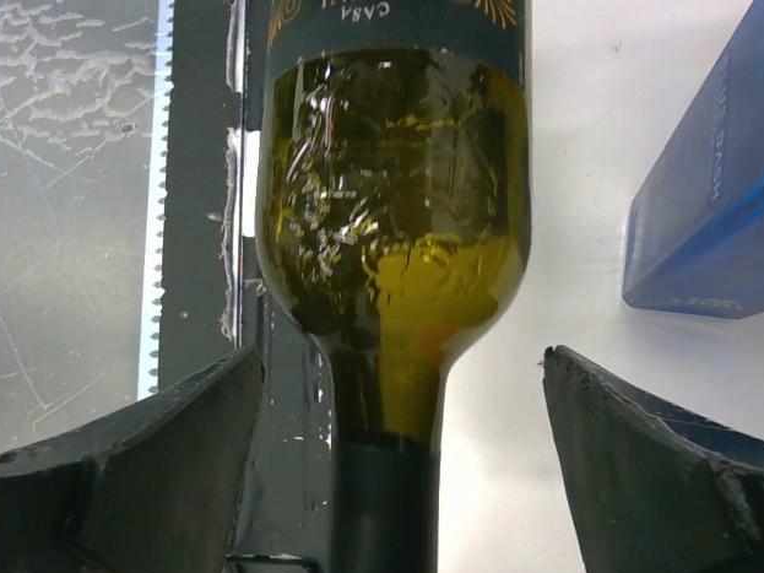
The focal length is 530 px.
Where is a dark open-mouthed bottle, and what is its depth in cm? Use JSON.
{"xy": [393, 207], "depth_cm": 11.1}
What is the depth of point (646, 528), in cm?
8.7
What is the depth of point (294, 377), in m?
0.304
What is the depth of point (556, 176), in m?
0.291
